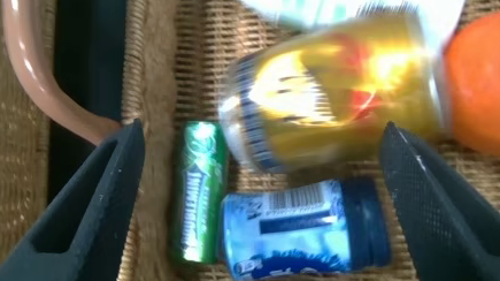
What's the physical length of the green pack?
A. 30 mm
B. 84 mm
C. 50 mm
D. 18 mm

B. 84 mm

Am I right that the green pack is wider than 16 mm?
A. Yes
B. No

A. Yes

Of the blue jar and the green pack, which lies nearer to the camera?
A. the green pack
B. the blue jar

B. the blue jar

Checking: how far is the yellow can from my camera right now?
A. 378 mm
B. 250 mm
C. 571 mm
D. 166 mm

D. 166 mm

